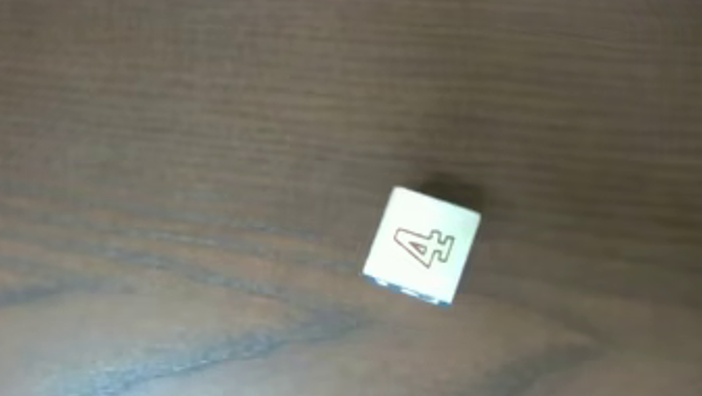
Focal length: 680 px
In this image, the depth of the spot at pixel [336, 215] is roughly 0.248 m.
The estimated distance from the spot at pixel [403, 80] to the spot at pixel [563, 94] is 0.058 m.
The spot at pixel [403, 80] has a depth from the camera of 0.256 m.
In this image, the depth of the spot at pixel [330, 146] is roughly 0.254 m.
